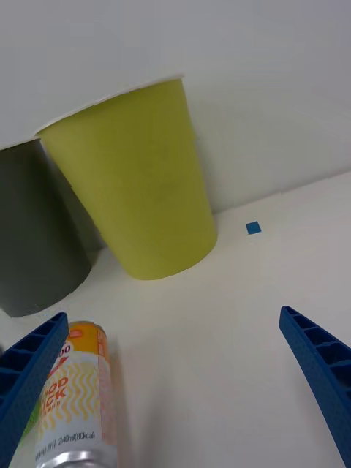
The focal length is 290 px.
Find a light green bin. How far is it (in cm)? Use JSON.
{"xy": [139, 183], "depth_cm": 33.6}
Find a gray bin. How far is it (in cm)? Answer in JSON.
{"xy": [33, 230], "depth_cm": 40.3}
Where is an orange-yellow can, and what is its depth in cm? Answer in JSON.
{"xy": [77, 398], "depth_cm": 19.3}
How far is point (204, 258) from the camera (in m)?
0.41
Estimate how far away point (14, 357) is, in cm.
11.6
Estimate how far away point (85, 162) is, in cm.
32.4
